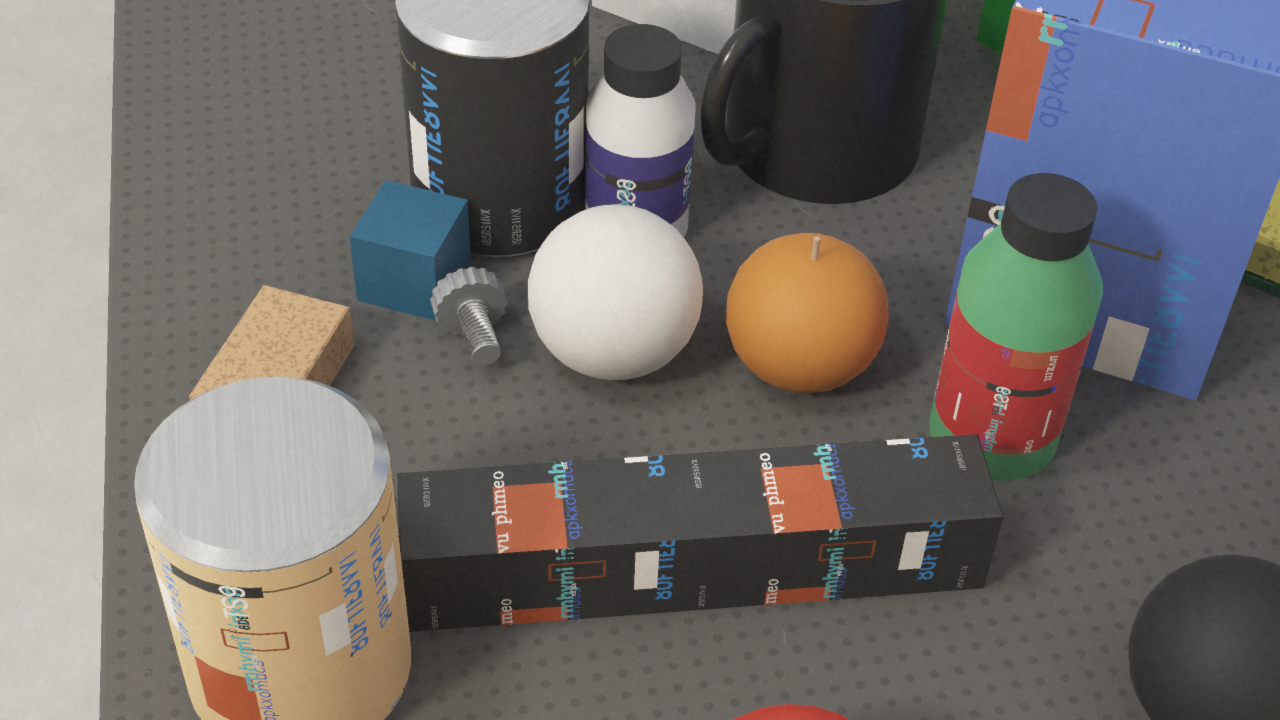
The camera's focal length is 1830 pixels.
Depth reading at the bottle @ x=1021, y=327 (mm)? 623
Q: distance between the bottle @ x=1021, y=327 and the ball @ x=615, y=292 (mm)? 145
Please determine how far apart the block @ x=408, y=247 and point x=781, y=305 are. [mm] 148
